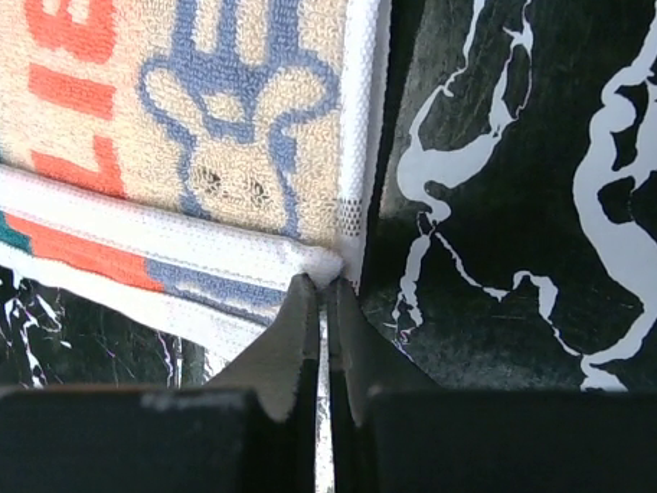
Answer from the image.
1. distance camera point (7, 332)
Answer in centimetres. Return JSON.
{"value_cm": 25.5}
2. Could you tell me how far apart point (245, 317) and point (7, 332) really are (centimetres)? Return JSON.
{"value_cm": 14.8}
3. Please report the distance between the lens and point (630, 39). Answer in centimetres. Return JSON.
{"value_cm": 10.5}
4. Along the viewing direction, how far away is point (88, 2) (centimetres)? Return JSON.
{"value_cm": 14.8}
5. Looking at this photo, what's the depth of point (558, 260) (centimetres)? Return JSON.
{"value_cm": 12.7}
